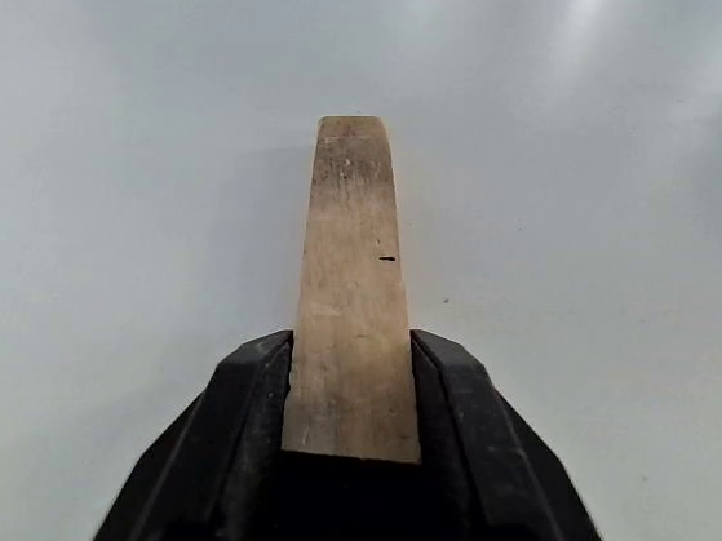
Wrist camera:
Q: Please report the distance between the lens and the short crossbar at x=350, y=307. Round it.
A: About 9 cm.
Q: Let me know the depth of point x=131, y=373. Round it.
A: About 10 cm.
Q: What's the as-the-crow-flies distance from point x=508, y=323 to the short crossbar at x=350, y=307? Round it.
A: About 5 cm.
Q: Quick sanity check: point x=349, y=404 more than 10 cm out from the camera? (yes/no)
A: No.
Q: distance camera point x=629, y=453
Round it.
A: About 9 cm.
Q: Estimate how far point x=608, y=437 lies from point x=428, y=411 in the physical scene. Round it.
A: About 5 cm.
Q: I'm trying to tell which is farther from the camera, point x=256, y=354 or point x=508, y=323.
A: Point x=508, y=323.
